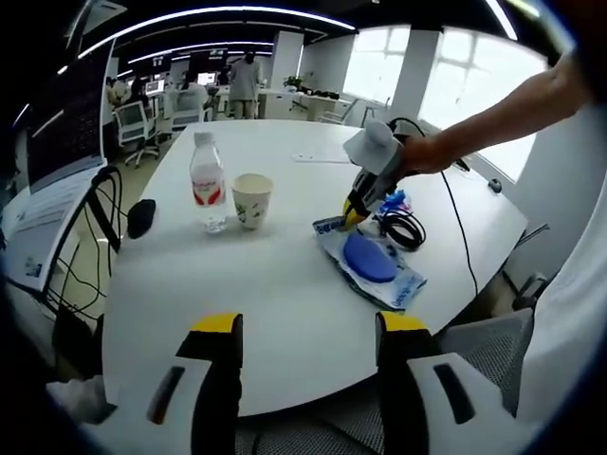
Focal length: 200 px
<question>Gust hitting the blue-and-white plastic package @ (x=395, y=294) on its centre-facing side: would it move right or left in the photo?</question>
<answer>Right</answer>
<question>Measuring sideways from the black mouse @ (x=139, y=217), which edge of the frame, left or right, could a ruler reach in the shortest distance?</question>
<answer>Left</answer>
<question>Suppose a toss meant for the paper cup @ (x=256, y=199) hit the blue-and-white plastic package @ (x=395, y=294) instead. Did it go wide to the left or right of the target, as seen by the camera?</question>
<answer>Right</answer>
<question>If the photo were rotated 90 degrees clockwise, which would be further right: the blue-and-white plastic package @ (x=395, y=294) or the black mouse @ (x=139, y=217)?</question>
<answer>The black mouse</answer>
